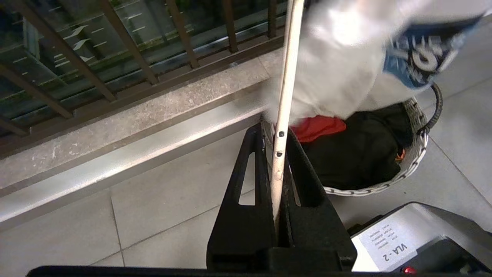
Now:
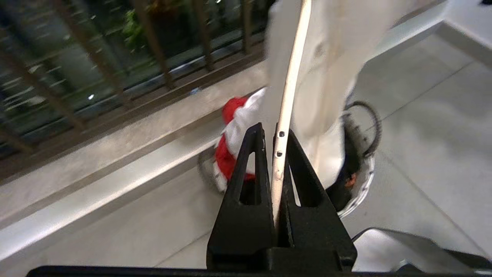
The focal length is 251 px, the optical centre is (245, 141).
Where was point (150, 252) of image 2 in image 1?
[198, 201]
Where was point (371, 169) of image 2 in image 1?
[424, 145]
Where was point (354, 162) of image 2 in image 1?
[408, 137]
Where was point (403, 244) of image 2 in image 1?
[444, 220]
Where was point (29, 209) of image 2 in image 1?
[107, 148]
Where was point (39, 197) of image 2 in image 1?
[115, 139]
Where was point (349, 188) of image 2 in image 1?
[397, 162]
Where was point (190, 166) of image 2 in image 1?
[238, 128]
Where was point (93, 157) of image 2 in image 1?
[160, 110]
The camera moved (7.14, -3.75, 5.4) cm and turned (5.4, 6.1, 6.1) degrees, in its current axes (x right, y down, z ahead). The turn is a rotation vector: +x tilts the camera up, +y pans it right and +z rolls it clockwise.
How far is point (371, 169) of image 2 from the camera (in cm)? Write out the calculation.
Same point in image 1: (424, 145)
Lens distortion: small
Corrected for the turn = (424, 145) rotated by (-5.4, -6.1, -6.1) degrees = (387, 151)
Parallax in y = 151 - 169 = -18 px
Pixels from centre = 151 - 141 = 10 px
Depth = (focal length * move down - pixels from centre * move ahead) / parallax = (251 * (-3.75) - 10 * 5.4) / (-18) = (-941.25 - 54) / (-18) = -995.25 / (-18) = 55.3 cm
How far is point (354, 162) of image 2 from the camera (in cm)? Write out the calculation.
Same point in image 1: (408, 137)
Lens distortion: small
Corrected for the turn = (408, 137) rotated by (-5.4, -6.1, -6.1) degrees = (372, 145)
Parallax in x = 372 - 354 = 18 px
Pixels from centre = 372 - 245 = 127 px
Depth = (focal length * move right - pixels from centre * move ahead) / parallax = (251 * 7.14 - 127 * 5.4) / 18 = (1792.14 - 685.8) / 18 = 1106.34 / 18 = 61.5 cm
